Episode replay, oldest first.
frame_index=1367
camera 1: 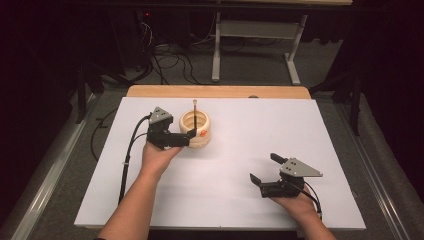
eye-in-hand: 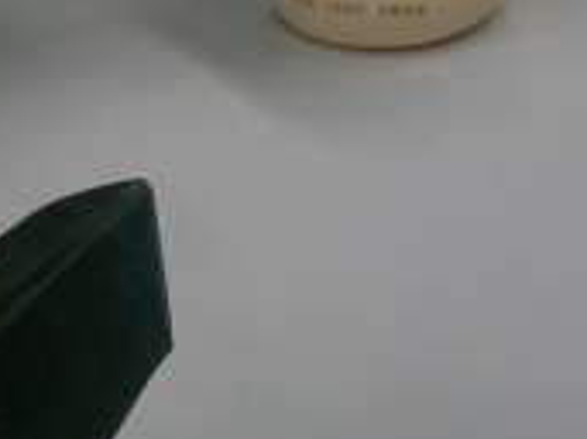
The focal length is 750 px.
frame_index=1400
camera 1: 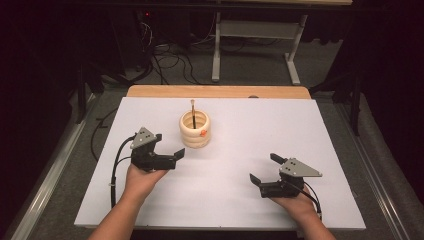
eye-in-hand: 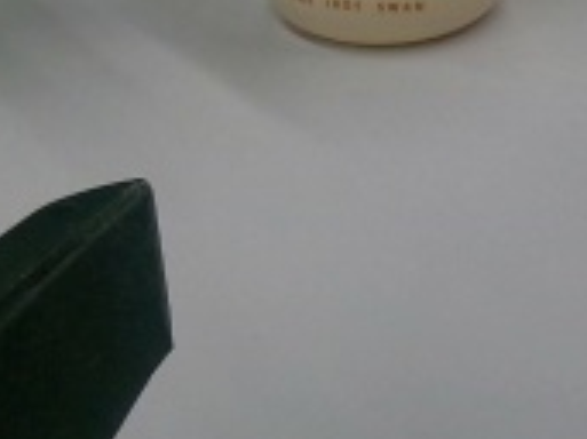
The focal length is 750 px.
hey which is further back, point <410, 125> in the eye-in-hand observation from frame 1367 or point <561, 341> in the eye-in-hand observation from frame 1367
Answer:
point <410, 125> in the eye-in-hand observation from frame 1367
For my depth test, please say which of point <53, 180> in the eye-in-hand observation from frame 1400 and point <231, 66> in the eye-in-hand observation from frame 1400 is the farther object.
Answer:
point <231, 66> in the eye-in-hand observation from frame 1400
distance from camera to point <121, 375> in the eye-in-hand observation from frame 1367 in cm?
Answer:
8.7
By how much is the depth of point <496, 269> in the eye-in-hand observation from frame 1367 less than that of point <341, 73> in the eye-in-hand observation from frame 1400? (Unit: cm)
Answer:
8.7
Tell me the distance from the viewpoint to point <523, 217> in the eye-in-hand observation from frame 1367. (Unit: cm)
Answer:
20.6
